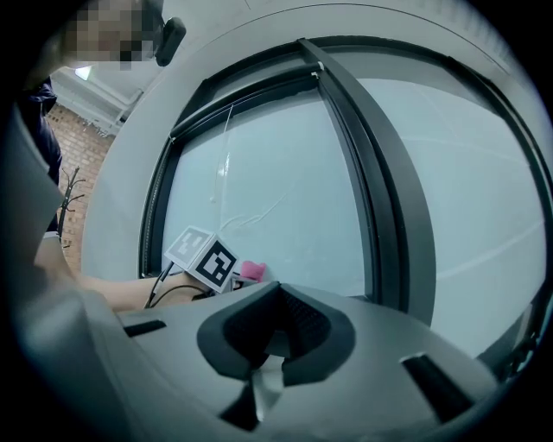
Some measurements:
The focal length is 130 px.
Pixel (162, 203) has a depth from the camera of 497 mm.
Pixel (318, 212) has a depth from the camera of 307 mm.
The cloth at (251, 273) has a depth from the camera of 293 mm.
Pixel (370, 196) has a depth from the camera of 209 mm.
